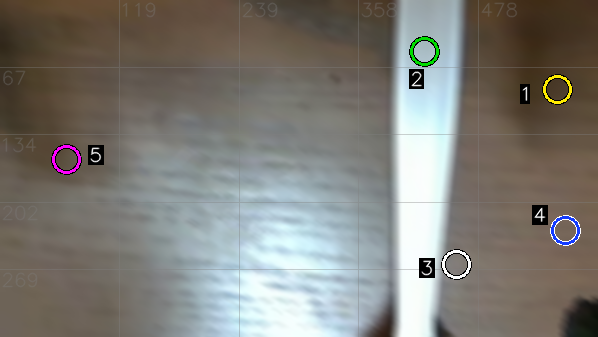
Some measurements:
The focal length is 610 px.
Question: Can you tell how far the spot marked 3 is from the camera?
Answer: approx. 135 millimeters

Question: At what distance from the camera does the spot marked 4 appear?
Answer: approx. 132 millimeters

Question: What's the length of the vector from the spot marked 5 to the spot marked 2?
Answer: approx. 72 millimeters

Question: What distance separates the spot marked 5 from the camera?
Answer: approx. 119 millimeters

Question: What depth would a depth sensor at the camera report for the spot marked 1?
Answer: approx. 118 millimeters

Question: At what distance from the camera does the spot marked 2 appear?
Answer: approx. 113 millimeters

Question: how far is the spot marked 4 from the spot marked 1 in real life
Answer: approx. 32 millimeters

